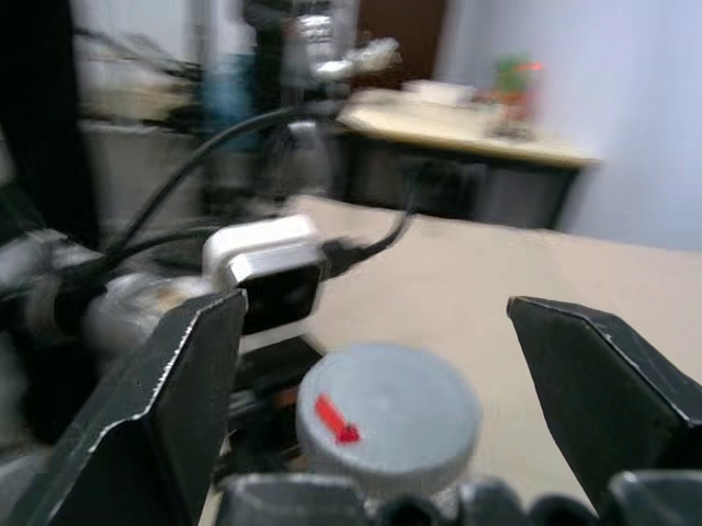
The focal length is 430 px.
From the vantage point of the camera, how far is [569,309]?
0.082 meters

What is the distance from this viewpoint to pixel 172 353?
6.6 cm

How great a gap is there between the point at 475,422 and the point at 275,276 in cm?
9.2

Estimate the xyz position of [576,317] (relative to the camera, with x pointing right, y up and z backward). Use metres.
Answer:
(0.042, -0.010, -0.078)

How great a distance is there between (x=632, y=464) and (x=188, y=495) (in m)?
0.068

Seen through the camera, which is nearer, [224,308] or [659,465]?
[659,465]

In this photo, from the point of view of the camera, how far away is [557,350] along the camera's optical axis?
83 mm

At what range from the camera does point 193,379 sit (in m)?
0.069

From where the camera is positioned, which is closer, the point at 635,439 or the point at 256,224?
the point at 635,439

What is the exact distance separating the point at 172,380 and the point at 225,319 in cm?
2.6

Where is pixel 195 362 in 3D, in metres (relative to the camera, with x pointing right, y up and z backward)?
(-0.024, -0.016, -0.070)

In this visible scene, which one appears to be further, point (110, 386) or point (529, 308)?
point (529, 308)

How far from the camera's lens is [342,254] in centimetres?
20.1

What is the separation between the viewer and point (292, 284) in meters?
0.182

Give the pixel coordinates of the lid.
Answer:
(389, 416)

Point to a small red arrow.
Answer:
[332, 421]

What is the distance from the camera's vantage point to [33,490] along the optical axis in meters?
0.051

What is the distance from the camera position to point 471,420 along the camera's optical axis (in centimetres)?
12.6

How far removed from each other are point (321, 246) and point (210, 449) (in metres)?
0.124
